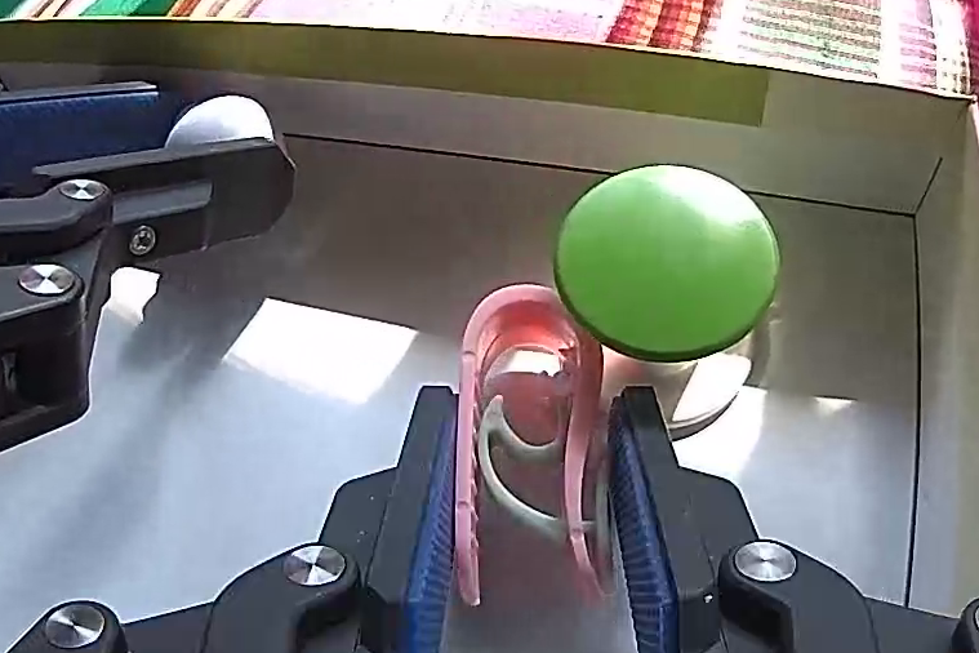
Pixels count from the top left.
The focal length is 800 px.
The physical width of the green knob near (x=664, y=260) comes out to 1.3 in.
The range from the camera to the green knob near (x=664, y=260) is 4.6 in.
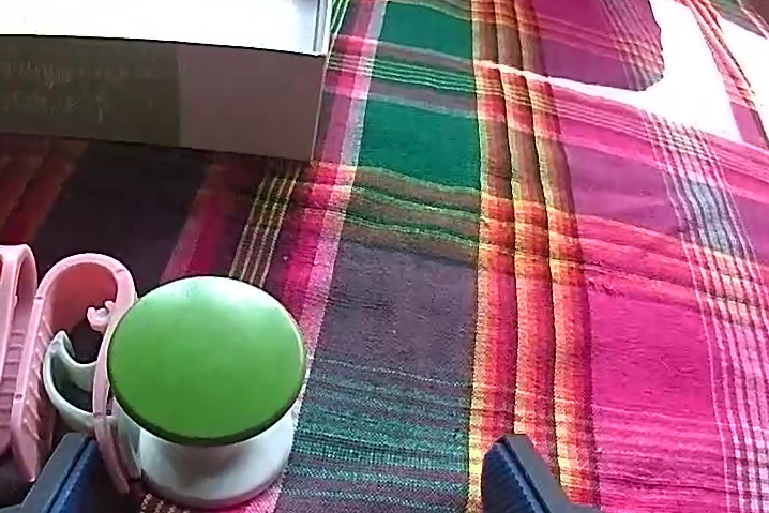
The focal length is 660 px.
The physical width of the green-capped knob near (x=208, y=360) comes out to 1.3 in.
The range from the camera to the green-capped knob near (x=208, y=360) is 4.3 in.
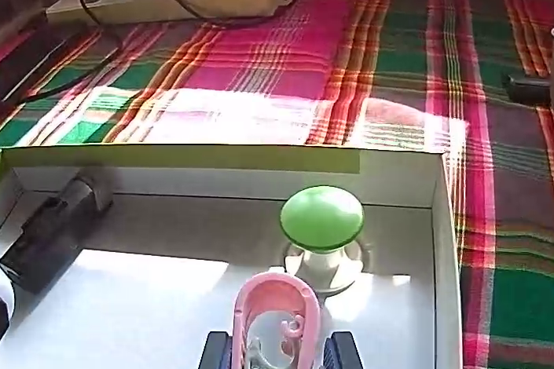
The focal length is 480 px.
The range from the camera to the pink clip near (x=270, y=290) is 5.0 in.
